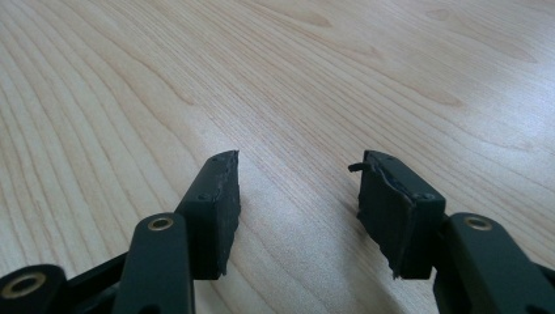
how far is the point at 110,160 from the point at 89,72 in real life 6.1 centimeters
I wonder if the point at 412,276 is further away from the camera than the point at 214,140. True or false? false
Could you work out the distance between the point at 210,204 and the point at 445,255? 5.5 centimeters
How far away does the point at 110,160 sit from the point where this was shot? 12.1 centimeters
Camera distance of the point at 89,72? 14.9 centimeters
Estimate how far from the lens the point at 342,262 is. 9.9 centimeters
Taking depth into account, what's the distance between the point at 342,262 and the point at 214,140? 7.3 centimeters
